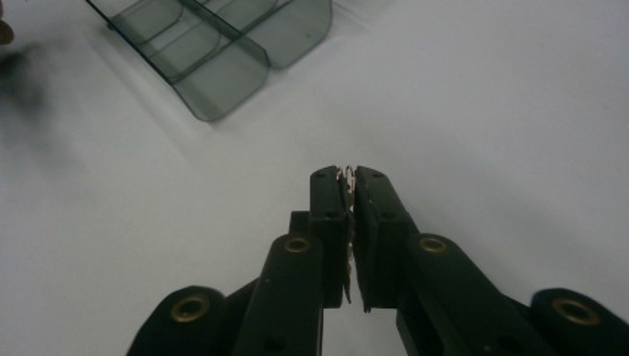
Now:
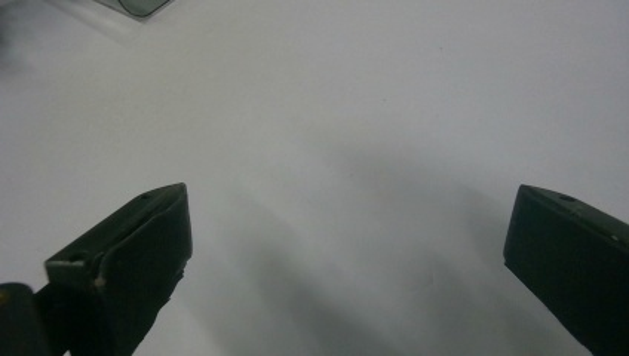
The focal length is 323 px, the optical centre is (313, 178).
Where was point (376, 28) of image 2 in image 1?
[524, 241]
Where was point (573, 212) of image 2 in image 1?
on the gripper
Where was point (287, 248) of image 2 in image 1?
out of view
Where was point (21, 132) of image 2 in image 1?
[66, 275]
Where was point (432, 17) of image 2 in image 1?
[605, 244]
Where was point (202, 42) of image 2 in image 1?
[290, 188]
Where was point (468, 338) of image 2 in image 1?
out of view
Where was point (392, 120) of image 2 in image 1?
out of view
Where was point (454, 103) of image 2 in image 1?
out of view
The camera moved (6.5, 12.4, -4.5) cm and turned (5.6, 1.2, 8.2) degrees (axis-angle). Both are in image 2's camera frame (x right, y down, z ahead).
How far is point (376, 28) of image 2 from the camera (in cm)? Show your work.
In image 1: (524, 241)
Lens distortion: small
With the camera's turn undone = (524, 241) rotated by (-5.6, -1.2, -8.2) degrees = (528, 242)
Shift in y = 242 - 28 = 214 px
Pixels from centre = 242 - 178 = 64 px
Depth = (focal length * move down - pixels from centre * move ahead) / shift = (323 * 12.4 - 64 * (-4.5)) / 214 = (4005.2 - (-288)) / 214 = 4293.2 / 214 = 20.1 cm
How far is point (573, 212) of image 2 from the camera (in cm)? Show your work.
In image 1: it moves with the camera, so can't triangulate
Depth by eye ~ 7.0 cm
